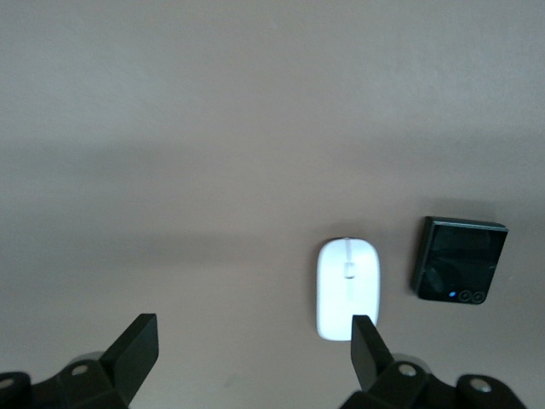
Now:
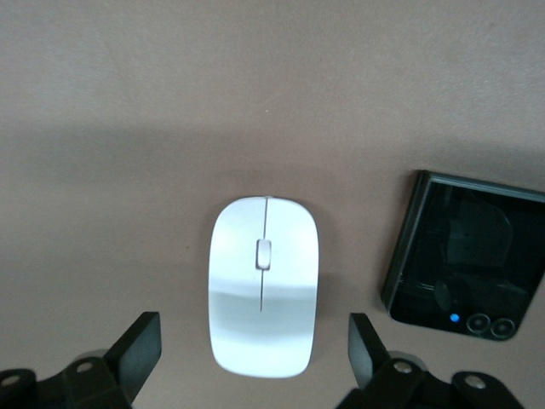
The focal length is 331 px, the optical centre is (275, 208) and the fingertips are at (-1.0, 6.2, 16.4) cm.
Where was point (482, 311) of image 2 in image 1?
[467, 288]
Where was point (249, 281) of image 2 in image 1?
[341, 285]
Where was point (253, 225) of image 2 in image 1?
[341, 255]
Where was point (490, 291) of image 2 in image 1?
[470, 277]
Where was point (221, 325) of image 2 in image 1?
[325, 311]
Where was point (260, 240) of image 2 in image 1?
[346, 263]
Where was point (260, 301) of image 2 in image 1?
[347, 296]
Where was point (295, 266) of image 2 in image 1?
[366, 274]
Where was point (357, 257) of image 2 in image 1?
[395, 266]
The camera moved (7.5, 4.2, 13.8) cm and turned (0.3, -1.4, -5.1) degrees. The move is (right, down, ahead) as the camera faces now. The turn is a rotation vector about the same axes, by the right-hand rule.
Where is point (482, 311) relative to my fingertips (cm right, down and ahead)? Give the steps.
In image 1: (467, 288)
Lens distortion: small, but the shift is too small to rely on once the turn is undone
Depth by eye ≈ 17.5 cm
Right of the camera ≈ 11.1 cm
Down from the camera ≈ 5.5 cm
From the fingertips = (right, down, depth) - fingertips = (11.1, 5.5, 17.5) - (-1.0, 6.2, 16.4) = (12.1, -0.7, 1.1) cm
Between the fingers? no
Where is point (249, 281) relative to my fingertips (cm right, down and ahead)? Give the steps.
In image 1: (341, 285)
Lens distortion: small
Without the rotation = (341, 285) rotated by (-0.3, 1.4, 5.1) degrees = (342, 293)
Shift in x = 342 - 249 = 93 px
Pixels from centre = 342 - 275 = 67 px
Depth = (focal length × move right - pixels from centre × move ahead) / shift = (331 × 7.5 - 67 × 13.8) / 93 = (2482.5 - 924.6) / 93 = 1557.9 / 93 = 16.8 cm
Right of the camera = (x - centre x) × depth / focal length = (249 - 275) × 16.8 / 331 = -1.3 cm
Down from the camera = (y - centre y) × depth / focal length = (281 - 208) × 16.8 / 331 = 3.7 cm
From the fingertips = (right, down, depth) - fingertips = (-1.3, 3.7, 16.8) - (-1.0, 6.2, 16.4) = (-0.3, -2.5, 0.4) cm
Between the fingers? no
